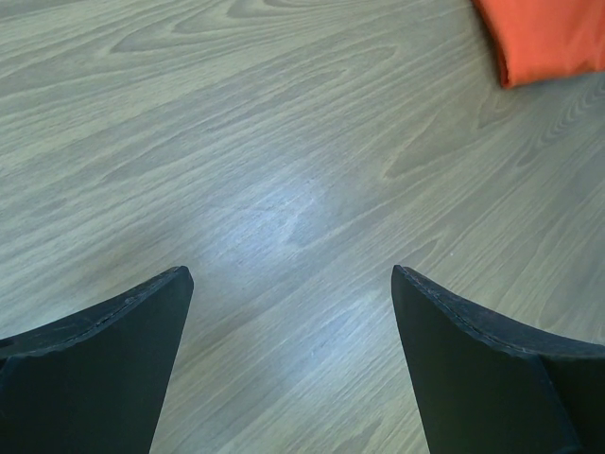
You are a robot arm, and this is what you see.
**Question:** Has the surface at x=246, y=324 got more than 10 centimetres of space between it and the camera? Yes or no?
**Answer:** yes

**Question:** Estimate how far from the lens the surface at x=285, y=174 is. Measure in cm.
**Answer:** ~27.7 centimetres

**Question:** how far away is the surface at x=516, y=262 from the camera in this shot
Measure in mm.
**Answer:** ~365 millimetres

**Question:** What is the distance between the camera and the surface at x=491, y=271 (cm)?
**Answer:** ~34.8 centimetres

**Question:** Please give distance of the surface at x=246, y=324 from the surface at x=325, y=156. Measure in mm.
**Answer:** ~142 millimetres

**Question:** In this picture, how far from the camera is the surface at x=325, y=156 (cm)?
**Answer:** ~29.4 centimetres

